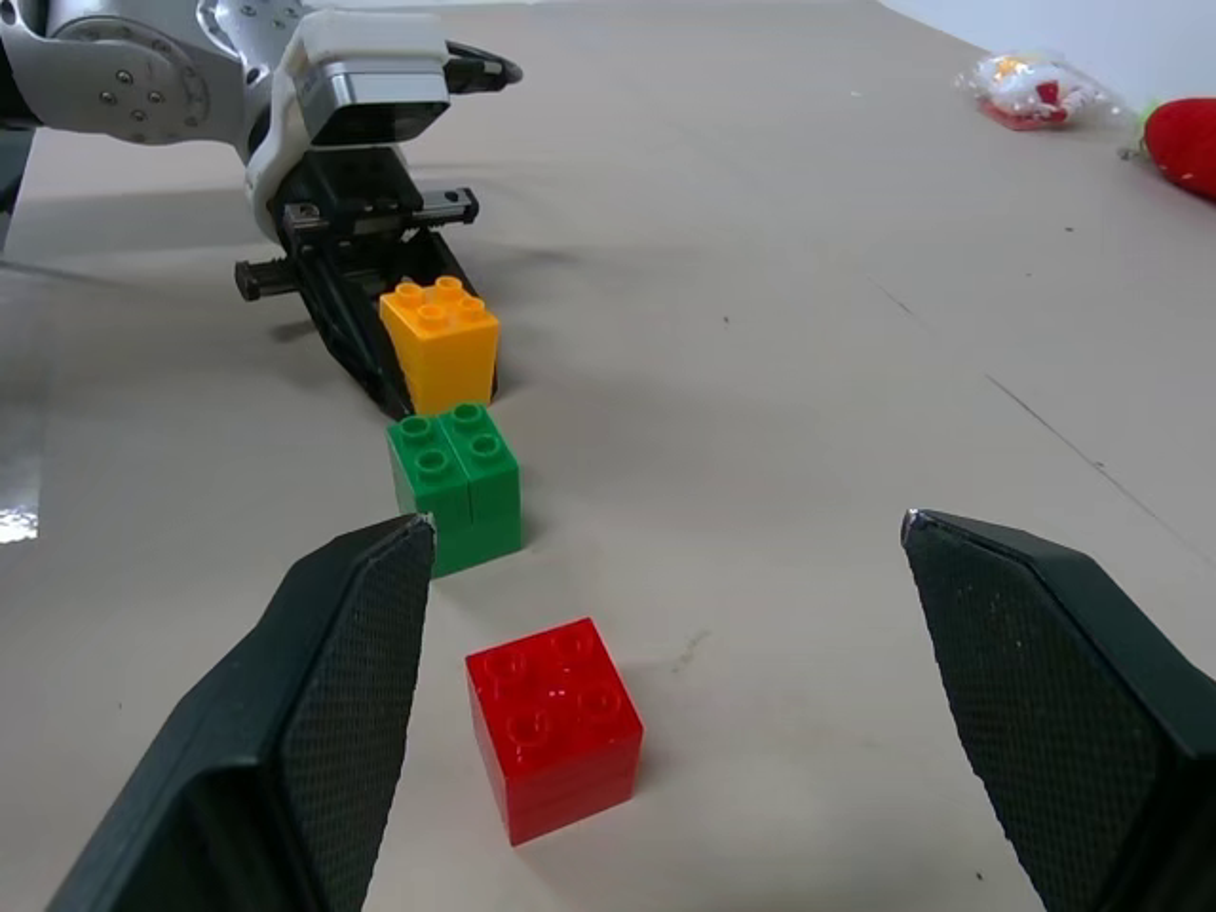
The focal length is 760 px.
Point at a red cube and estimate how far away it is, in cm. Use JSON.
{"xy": [555, 717], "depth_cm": 15.0}
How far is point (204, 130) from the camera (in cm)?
29.6
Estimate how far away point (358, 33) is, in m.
0.229
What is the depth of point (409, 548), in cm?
8.6
